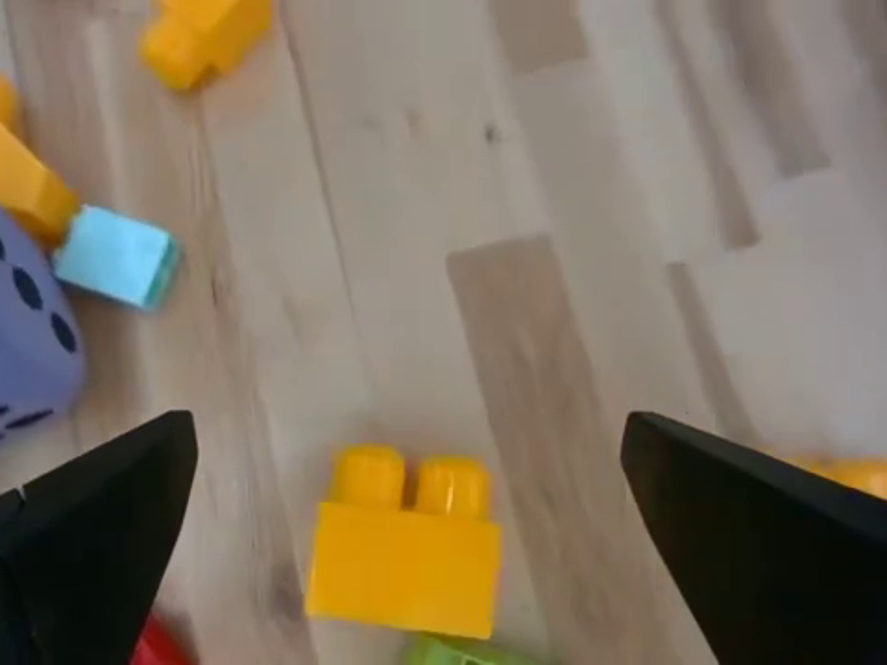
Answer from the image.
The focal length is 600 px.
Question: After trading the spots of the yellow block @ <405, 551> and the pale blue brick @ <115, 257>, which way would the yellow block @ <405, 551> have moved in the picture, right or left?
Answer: left

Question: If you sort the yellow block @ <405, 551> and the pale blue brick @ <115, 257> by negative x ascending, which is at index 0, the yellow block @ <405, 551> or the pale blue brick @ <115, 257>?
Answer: the yellow block

